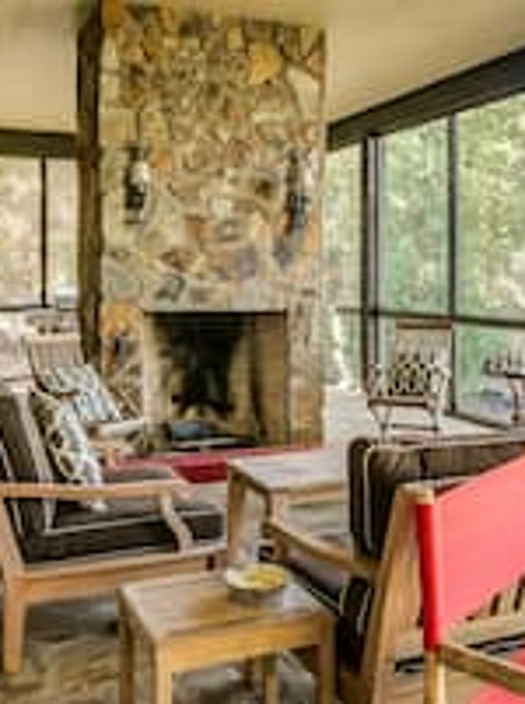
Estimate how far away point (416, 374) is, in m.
6.832
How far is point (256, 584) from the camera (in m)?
2.303
